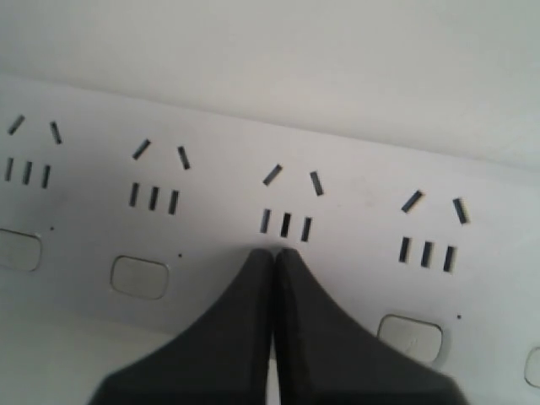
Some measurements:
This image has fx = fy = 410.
**Question:** From the gripper's perspective, how far above or below its aim is the power strip near x=137, y=202?
**Answer:** Up by 2.1cm

**Question:** Test item: indicate whether the power strip near x=137, y=202 is located left or right of the gripper.
**Answer:** Left

**Question:** how much further does the gripper need to advance to be level with the power strip near x=137, y=202
**Answer:** About 2.3cm

